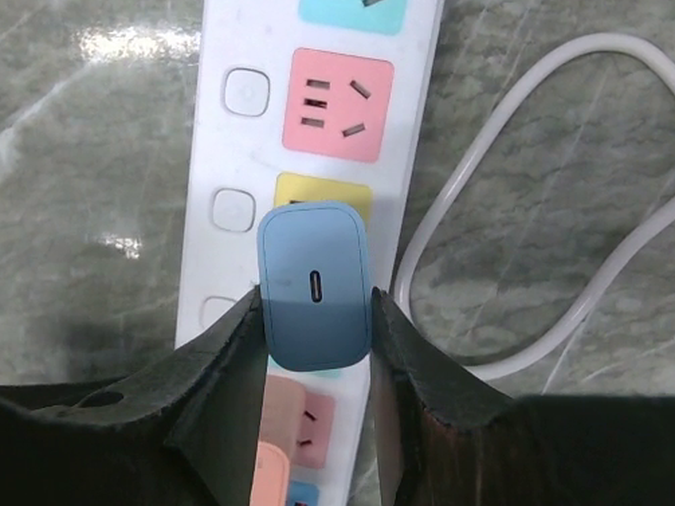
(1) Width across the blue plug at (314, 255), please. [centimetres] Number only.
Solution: 3
